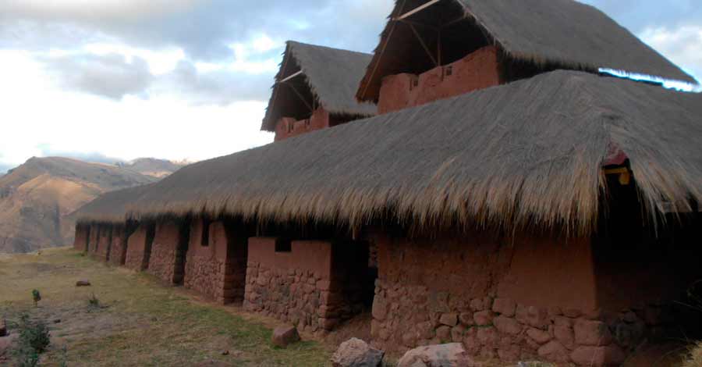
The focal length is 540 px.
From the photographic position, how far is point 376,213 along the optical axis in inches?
253

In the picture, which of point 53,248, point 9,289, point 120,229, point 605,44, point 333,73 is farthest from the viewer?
point 53,248

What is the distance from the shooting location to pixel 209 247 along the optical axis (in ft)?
39.5

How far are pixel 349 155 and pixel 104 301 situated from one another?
682 cm

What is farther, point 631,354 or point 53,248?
point 53,248

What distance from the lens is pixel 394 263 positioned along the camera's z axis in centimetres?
687

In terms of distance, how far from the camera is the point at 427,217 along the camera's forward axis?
5.93 meters

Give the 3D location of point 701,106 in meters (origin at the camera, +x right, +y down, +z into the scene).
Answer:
(4.65, -1.02, 7.21)

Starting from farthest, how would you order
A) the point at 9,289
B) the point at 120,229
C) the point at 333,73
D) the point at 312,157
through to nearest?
the point at 120,229, the point at 333,73, the point at 9,289, the point at 312,157

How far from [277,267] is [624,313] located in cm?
572

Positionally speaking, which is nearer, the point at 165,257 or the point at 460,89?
the point at 460,89

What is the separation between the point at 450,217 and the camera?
5.30m

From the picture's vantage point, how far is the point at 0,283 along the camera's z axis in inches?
595

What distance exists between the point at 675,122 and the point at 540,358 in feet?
9.88

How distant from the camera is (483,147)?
5.74 metres

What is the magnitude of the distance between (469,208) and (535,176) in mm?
704

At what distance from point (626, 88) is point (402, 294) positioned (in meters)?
3.60

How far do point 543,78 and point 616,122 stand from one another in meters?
1.90

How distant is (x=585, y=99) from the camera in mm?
5348

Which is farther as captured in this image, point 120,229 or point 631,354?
point 120,229

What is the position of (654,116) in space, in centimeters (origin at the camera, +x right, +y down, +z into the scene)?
(315, -69, 565)

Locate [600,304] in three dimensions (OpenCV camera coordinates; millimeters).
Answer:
(2120, 1029, 4609)

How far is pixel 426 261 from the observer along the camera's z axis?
21.0 feet
